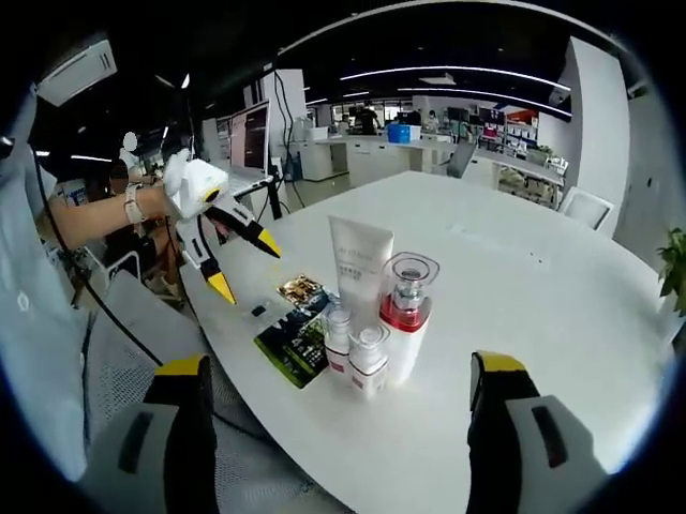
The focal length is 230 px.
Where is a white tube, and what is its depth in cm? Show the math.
Pixel: (362, 246)
Edges: (360, 224), (374, 324)
Size in pixels = √((374 − 360)² + (324 − 224)²) = 101 px
True size ≈ 8.1 cm
Depth = focal length × true size / size in pixels = 230 × 8.1 / 101 = 18.4 cm
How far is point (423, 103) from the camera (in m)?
4.473
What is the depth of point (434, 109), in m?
4.461
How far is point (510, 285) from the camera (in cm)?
34.3
